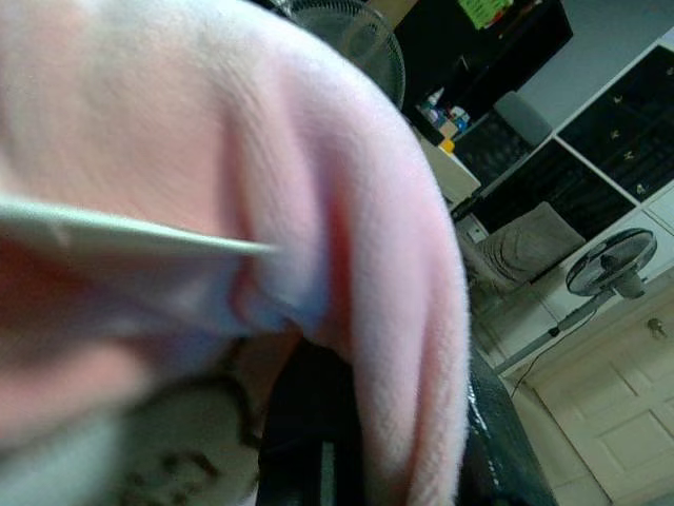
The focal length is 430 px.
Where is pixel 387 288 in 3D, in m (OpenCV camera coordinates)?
(0.006, 0.005, 0.058)

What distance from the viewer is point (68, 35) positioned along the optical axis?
0.07m

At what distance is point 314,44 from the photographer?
0.07 metres

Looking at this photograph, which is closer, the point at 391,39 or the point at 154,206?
the point at 154,206

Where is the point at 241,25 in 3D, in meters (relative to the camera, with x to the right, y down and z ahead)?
(-0.015, -0.035, 0.065)

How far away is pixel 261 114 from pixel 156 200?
20 mm

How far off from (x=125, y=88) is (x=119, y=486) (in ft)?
0.26

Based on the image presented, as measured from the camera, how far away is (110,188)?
62 millimetres

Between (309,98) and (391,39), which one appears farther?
(391,39)

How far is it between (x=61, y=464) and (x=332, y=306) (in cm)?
6.3

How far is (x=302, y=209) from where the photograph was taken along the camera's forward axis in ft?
0.20

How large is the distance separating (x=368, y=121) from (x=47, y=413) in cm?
7.3

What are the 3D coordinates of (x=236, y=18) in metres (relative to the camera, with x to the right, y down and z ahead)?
(-0.016, -0.036, 0.066)

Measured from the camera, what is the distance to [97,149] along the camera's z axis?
0.206ft

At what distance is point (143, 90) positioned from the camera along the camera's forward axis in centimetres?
6.4

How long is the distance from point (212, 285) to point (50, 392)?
35mm

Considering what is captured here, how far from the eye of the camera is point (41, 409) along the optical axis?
0.238 ft

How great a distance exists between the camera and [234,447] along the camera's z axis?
9.2cm

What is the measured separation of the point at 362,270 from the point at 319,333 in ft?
0.05

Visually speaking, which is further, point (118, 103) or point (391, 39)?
point (391, 39)

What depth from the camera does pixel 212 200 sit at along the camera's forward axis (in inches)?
2.49
